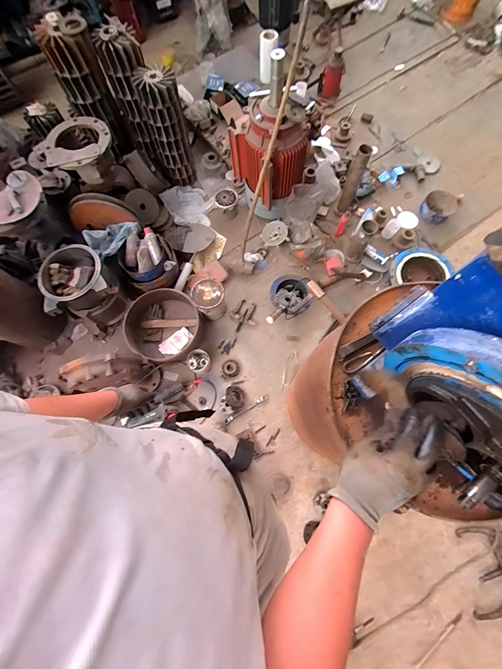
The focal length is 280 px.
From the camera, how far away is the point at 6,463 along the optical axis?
8.72 inches

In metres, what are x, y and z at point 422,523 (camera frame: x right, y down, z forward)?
(0.857, 0.946, 1.412)

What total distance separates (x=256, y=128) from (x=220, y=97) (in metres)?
0.932

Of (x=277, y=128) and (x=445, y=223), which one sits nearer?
(x=277, y=128)

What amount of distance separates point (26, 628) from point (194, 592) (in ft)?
0.394

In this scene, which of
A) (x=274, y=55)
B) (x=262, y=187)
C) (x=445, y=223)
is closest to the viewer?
(x=274, y=55)

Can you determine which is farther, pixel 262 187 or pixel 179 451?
pixel 262 187

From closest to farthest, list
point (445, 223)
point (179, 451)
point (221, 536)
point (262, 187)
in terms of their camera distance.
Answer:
point (221, 536), point (179, 451), point (262, 187), point (445, 223)

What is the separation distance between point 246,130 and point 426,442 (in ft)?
5.265

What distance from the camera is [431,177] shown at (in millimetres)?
1969

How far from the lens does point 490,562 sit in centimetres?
138.6

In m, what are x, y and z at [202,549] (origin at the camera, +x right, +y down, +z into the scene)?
(-0.047, 0.209, 0.274)

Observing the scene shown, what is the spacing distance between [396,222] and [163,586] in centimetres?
207.4

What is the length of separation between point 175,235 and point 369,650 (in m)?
2.389

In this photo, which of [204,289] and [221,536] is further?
[204,289]

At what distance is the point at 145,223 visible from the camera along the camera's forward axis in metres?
1.799

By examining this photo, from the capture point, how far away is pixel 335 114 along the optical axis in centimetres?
209.7

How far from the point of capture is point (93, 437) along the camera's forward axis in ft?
0.976

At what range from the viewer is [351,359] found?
730mm

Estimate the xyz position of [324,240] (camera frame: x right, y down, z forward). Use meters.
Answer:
(0.467, -0.601, 1.804)

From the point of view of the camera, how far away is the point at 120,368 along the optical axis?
1.321m

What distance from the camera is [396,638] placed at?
131.7 cm

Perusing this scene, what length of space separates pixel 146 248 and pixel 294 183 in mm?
927
